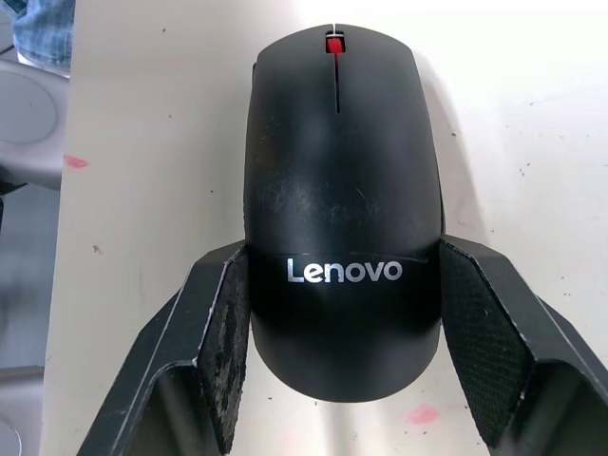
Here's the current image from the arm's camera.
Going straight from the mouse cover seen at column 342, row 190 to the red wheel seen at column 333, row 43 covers 0.05 m.
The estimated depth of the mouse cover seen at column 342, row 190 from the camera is 0.09 m.
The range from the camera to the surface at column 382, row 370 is 0.09 m.
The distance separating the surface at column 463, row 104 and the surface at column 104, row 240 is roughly 0.14 m.
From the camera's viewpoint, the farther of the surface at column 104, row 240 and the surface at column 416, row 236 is the surface at column 104, row 240.
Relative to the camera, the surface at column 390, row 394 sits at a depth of 0.09 m.
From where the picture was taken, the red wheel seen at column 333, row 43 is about 0.11 m away.
